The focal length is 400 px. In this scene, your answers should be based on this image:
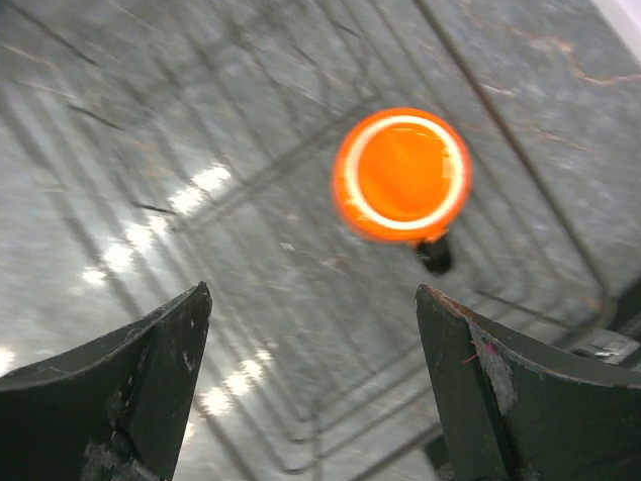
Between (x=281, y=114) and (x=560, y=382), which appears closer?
(x=560, y=382)

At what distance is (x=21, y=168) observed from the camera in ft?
1.135

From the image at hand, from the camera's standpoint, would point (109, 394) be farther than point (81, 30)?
No

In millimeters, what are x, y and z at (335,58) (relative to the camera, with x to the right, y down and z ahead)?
(13, -161, 348)

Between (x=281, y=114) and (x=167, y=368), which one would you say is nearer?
(x=167, y=368)

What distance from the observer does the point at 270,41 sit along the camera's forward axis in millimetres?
347

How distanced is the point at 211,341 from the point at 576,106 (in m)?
0.387

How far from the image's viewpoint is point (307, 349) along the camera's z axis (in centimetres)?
34.9

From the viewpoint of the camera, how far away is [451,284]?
35.0 cm

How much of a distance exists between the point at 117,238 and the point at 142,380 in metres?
0.293

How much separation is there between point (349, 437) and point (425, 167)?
248mm

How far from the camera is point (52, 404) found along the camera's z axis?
0.061 meters

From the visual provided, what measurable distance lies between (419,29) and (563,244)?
0.230 metres

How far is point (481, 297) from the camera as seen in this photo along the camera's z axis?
35.1 cm

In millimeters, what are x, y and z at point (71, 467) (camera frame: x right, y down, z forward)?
(-43, 39, 67)

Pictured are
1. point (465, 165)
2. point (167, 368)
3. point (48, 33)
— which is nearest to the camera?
point (167, 368)

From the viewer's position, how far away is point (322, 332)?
349mm

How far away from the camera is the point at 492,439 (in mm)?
87

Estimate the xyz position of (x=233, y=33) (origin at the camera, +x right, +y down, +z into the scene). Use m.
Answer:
(-0.077, -0.183, 0.347)

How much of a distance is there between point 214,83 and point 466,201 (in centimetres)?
24.6

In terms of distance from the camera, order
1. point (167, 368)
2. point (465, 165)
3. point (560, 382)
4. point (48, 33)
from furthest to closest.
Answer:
point (48, 33) → point (465, 165) → point (167, 368) → point (560, 382)

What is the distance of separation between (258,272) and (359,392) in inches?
5.49

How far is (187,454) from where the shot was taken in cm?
34.9
